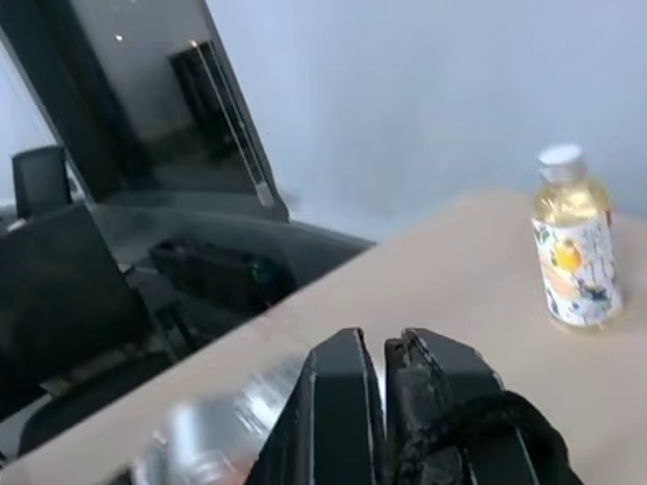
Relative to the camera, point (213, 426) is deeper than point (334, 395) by 0.273 metres.
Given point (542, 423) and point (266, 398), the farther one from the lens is point (266, 398).
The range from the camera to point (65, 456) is 0.726 metres.
